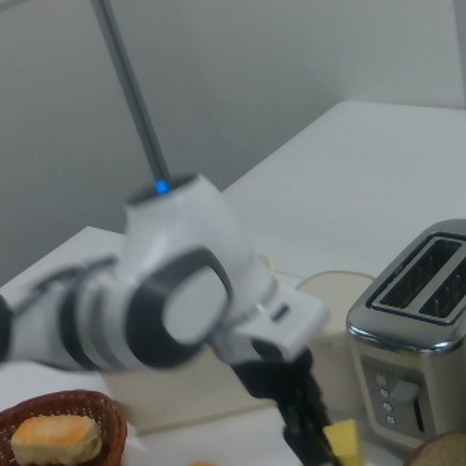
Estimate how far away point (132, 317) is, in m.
0.715
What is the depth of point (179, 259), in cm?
74.7
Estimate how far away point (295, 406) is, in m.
0.869
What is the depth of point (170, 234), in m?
0.754
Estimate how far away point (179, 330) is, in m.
0.730
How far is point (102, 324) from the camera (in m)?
0.730
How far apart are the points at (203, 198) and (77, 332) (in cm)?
15.5
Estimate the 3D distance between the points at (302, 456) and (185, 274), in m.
0.236
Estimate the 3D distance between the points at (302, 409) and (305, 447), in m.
0.037
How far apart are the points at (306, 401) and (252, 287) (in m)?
0.145
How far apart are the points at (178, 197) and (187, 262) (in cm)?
5.7
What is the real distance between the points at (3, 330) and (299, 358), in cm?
27.2
